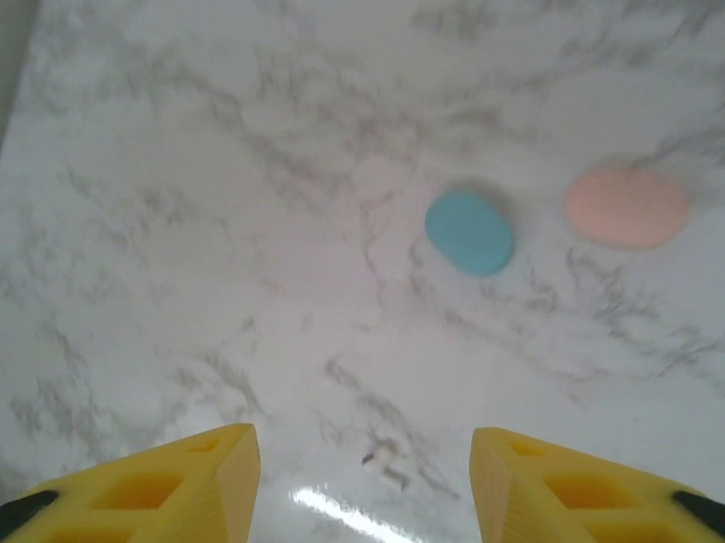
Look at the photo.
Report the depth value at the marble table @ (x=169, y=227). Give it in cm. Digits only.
42.2
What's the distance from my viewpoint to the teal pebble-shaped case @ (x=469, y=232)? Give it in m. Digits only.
0.274
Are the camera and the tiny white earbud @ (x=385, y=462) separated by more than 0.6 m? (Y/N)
N
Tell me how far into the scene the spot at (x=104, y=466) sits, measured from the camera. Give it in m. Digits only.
0.071
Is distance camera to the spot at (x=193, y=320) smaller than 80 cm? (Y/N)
Y
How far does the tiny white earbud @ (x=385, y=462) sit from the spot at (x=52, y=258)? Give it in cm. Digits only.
44.0
